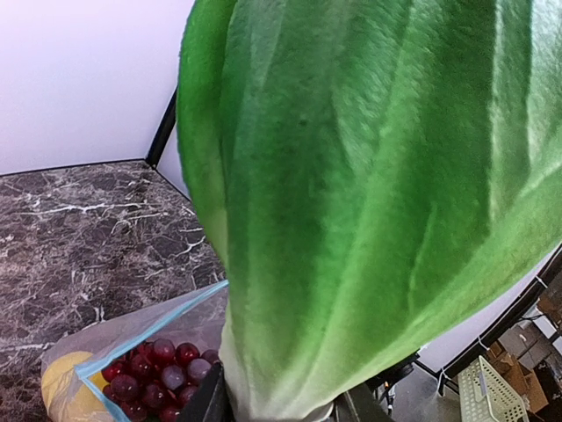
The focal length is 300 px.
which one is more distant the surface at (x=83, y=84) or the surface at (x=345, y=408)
surface at (x=83, y=84)

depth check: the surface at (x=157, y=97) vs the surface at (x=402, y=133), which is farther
surface at (x=157, y=97)

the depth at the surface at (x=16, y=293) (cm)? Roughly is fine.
29

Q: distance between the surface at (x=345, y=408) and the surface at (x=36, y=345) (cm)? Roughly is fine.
38

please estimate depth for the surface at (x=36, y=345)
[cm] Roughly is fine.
26

